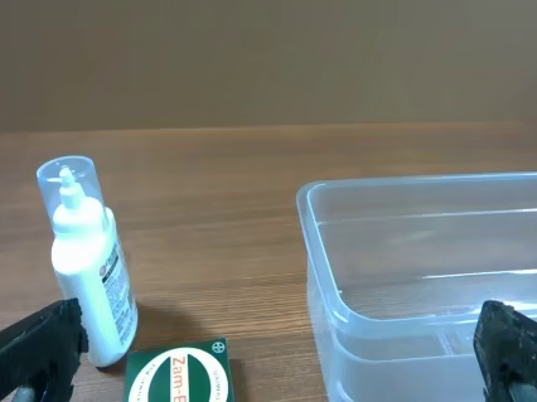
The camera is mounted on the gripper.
The dark green ointment box located at (175, 374), as compared with the small white bottle, is found further to the right in the image.
Direction to move the gripper sideways, away from the white label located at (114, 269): right.
Sliding the dark green ointment box located at (175, 374) over to the small white bottle would move it in the image in this vertical direction: up.
In this shot, the vertical image direction of the white label with respect to the dark green ointment box located at (175, 374) is up.
